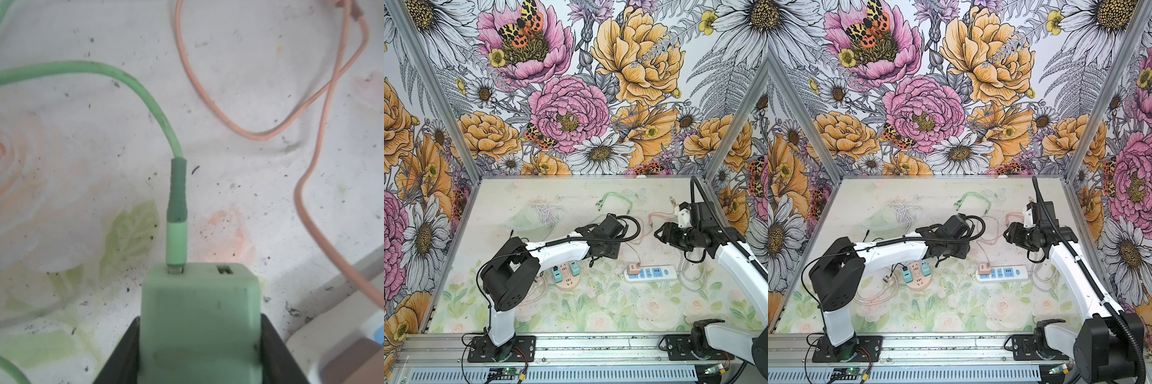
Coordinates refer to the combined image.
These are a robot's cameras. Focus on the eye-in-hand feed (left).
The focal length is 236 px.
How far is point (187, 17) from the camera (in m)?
0.171
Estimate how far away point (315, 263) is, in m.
0.176
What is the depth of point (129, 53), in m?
0.160
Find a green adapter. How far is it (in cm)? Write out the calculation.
Pixel: (196, 314)
Edges: (139, 335), (260, 335)
Apparent size = 260 - 139 = 121 px
Actual size: about 3.9 cm
Depth = focal length * actual size / apparent size = 236 * 3.9 / 121 = 7.6 cm
